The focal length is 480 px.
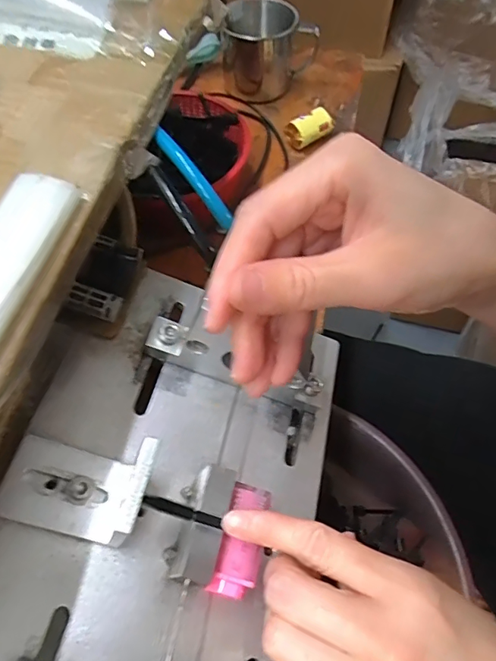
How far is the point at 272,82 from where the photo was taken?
471 mm

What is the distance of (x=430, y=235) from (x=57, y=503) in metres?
0.196

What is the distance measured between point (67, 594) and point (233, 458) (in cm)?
10.0

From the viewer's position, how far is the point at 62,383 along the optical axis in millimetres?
253

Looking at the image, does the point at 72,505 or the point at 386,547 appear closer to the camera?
the point at 72,505

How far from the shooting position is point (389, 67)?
1319 mm

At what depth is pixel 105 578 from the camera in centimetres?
21.8

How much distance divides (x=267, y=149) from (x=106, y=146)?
0.251m

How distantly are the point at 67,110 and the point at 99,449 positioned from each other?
0.562 feet

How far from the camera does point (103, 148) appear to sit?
220 mm

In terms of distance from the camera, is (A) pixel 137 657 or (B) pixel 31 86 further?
(B) pixel 31 86

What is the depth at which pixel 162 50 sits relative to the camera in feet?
0.870

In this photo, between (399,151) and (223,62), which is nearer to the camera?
(223,62)

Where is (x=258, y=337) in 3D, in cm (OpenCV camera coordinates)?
(0.4, 0.3, 17.7)

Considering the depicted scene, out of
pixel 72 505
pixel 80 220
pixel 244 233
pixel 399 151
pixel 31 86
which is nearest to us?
pixel 244 233

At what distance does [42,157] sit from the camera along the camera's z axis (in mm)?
215

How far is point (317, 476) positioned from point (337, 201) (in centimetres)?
16.6

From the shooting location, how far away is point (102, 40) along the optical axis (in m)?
0.265

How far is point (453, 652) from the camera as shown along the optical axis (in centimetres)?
16.3

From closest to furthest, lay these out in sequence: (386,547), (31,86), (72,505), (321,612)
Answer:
(321,612) < (72,505) < (31,86) < (386,547)

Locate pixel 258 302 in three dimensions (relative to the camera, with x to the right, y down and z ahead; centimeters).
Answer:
(0.3, -0.9, 15.6)

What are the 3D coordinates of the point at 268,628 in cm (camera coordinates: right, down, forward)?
(0.8, 11.3, 18.3)

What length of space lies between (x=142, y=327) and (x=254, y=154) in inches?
9.46
